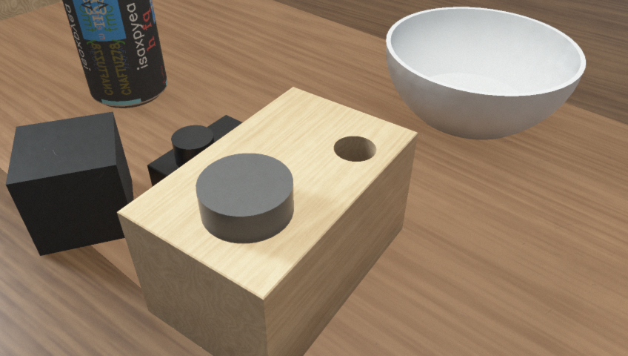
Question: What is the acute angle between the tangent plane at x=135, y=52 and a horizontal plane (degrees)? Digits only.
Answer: 90

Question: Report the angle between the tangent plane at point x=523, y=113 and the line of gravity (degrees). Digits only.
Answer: 13

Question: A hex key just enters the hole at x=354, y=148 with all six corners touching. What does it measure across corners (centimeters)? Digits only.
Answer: 1.9

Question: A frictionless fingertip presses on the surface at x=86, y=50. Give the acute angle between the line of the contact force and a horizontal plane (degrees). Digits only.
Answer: 0

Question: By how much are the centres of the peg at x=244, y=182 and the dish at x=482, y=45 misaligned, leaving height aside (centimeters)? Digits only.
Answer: 21.5

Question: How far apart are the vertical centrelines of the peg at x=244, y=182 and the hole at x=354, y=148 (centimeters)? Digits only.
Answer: 5.7

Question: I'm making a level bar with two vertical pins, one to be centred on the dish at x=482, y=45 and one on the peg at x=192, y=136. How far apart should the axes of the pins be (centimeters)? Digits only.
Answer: 19.2

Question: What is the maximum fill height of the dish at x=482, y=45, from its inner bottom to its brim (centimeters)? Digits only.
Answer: 4.2

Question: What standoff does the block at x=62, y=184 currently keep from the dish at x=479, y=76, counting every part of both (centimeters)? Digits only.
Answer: 16.6

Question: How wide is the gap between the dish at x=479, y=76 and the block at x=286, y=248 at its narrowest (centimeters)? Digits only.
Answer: 7.1

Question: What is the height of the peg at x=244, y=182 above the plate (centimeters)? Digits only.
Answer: 1.3

